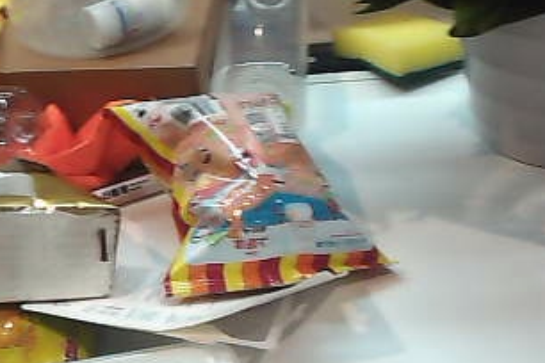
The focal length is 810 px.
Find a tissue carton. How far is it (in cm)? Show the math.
Pixel: (41, 242)
Endpoints: (17, 191), (23, 300)
Size in pixels = sqrt((23 - 17)^2 + (300 - 191)^2) = 109 px
Actual size ≈ 6.2 cm
Distance = focal length * actual size / size in pixels = 810 * 6.2 / 109 = 46.1 cm
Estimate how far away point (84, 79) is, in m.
0.596
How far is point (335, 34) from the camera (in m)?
0.738
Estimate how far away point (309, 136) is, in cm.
64.3
